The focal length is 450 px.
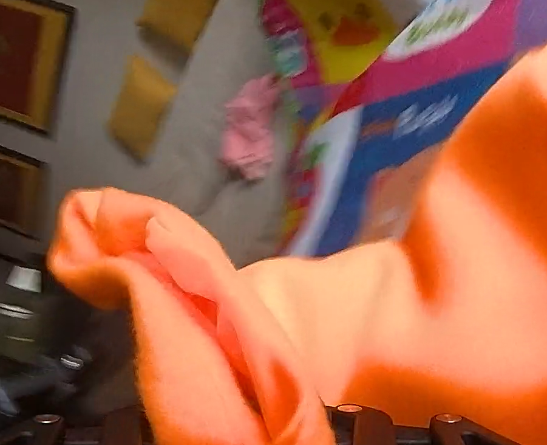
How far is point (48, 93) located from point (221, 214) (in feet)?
3.55

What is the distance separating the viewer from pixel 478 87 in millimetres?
263

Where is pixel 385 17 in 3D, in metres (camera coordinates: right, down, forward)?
(0.168, -0.306, 0.612)

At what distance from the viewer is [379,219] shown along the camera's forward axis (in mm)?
322

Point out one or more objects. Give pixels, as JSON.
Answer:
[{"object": "orange fleece garment", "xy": [240, 417]}]

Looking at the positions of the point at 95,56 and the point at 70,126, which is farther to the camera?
the point at 70,126

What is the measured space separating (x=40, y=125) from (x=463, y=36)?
203.6 centimetres

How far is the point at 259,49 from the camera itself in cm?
128.7

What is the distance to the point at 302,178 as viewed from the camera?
20.16 inches

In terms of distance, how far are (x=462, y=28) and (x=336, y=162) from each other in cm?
18.0

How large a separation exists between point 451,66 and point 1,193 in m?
2.56

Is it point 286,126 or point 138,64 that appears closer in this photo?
point 286,126

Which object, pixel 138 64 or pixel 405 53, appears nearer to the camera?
pixel 405 53

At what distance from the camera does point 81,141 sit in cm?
194.9

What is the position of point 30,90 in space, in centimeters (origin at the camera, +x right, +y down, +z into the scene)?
(-105.4, -61.7, 174.5)

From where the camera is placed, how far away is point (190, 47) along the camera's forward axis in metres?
1.46

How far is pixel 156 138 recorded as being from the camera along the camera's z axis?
5.718 feet

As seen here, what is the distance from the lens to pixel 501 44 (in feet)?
0.82
